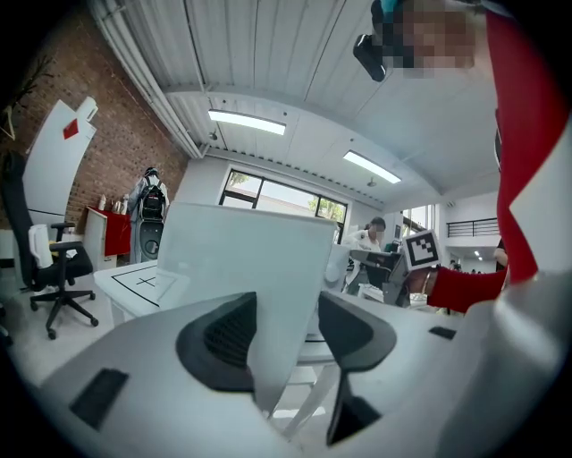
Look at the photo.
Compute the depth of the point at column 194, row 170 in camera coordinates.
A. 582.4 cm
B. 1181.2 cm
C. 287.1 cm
C.
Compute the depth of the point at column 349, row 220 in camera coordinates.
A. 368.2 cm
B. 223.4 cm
A.
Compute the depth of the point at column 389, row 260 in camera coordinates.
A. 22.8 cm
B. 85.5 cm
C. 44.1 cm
A.
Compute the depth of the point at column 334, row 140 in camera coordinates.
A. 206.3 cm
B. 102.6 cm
A.
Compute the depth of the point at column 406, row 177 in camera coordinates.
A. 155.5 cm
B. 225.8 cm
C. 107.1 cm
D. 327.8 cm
B.
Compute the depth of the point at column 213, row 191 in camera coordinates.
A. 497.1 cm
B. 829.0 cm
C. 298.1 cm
C.
